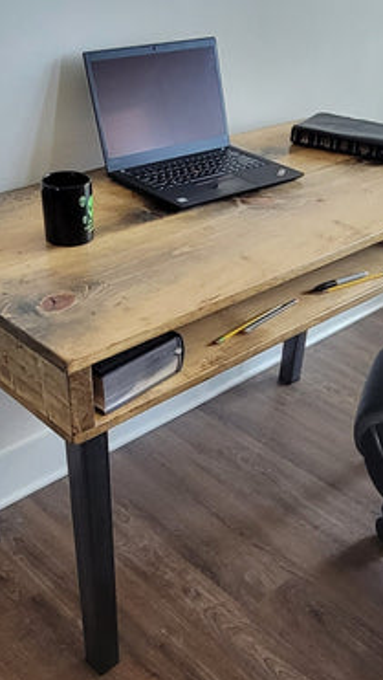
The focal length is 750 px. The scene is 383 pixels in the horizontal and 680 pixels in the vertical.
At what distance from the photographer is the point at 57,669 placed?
132cm

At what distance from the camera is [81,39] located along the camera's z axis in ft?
4.72

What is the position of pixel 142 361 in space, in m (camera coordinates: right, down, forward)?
(-0.07, 0.03, 1.05)

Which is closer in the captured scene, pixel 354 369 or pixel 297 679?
pixel 297 679

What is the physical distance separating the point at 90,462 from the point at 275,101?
116 centimetres

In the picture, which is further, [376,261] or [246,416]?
[246,416]

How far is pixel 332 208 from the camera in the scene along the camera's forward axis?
1391mm

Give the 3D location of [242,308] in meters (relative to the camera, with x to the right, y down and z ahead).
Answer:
(0.09, -0.05, 1.31)

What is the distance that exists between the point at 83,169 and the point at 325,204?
0.48m

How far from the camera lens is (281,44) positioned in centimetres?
184

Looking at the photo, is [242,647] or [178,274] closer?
[178,274]

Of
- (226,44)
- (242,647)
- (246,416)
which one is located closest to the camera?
(242,647)

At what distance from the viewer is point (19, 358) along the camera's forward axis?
1.01 metres

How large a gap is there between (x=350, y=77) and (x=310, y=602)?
1.37 meters

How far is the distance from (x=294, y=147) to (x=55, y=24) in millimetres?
577

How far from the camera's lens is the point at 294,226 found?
1.31m

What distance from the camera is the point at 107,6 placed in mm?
1458

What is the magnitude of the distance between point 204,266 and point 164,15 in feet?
2.19

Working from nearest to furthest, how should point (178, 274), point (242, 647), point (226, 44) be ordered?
point (178, 274) → point (242, 647) → point (226, 44)

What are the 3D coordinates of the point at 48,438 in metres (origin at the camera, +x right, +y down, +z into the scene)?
(-0.33, 0.23, 1.71)

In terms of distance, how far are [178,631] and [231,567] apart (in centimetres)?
21

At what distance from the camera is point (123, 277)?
1112mm

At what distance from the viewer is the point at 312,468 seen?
1866mm
